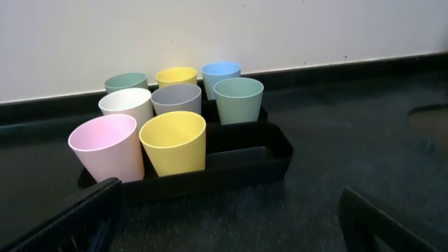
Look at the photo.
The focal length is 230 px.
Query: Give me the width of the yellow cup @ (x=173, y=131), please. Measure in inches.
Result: 2.5
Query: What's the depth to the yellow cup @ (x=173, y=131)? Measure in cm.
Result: 29.0
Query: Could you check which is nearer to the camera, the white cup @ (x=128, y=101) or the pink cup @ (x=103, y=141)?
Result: pink cup
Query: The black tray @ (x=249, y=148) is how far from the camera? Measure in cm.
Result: 35.2
